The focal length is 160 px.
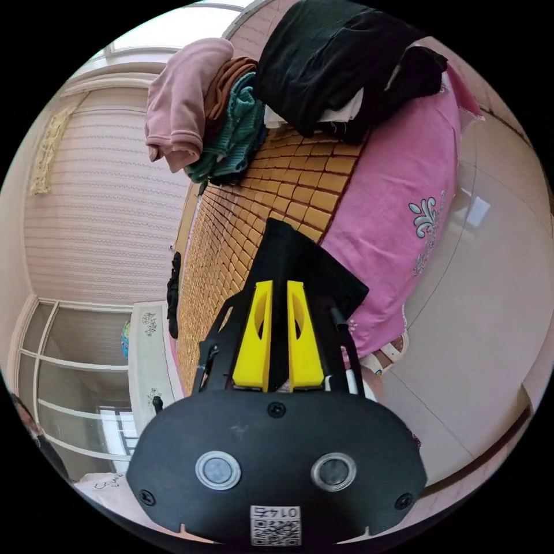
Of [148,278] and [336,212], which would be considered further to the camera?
[148,278]

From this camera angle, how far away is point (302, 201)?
17.5 cm

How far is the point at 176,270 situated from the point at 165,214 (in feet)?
2.255

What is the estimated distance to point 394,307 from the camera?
0.144 m

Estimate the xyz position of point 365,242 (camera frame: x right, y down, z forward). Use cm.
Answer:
(7.6, -3.4, 12.4)

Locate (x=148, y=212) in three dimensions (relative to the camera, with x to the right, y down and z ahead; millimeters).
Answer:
(-1196, -649, 1122)

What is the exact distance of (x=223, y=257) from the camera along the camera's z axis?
350mm

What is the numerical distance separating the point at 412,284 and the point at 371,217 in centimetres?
13.0

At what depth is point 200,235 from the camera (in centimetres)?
56.5

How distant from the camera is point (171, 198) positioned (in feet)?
3.885

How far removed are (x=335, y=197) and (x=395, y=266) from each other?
8.7 cm

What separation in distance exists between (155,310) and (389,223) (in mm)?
2163

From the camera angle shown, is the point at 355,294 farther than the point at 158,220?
No

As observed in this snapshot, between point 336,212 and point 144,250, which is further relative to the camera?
point 144,250

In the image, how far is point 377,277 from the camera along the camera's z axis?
0.413 feet

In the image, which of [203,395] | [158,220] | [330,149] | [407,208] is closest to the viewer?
[203,395]

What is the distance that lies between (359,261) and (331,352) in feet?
0.304

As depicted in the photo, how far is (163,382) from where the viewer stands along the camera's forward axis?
3.306ft

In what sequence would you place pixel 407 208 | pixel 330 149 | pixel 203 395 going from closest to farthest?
pixel 203 395 → pixel 407 208 → pixel 330 149

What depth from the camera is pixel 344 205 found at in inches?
5.38

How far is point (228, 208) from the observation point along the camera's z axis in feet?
1.173

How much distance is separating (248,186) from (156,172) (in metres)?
1.390

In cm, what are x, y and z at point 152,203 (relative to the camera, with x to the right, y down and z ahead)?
(-113.7, -72.0, 109.5)
